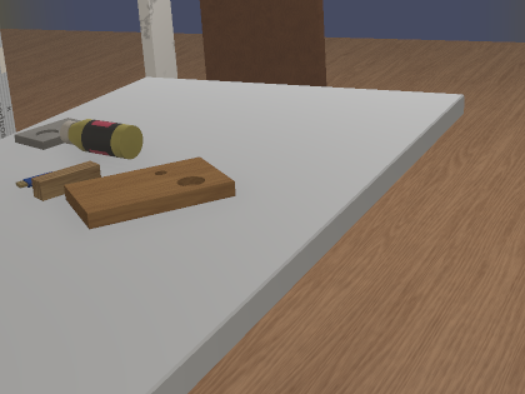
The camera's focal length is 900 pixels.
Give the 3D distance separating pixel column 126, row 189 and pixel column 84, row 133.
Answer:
Approximately 19.3 centimetres.
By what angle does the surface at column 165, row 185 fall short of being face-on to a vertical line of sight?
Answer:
Approximately 0 deg.
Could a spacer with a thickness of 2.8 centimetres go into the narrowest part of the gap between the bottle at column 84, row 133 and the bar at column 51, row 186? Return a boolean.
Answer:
True
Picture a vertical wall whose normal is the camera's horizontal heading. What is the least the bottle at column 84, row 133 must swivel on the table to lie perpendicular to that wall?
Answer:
Approximately 54 deg.
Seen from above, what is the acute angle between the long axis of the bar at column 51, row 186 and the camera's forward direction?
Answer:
Approximately 50 deg.
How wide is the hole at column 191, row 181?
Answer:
Approximately 3.1 centimetres.
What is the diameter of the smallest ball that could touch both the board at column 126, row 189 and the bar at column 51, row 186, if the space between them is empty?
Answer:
Approximately 1.6 centimetres.
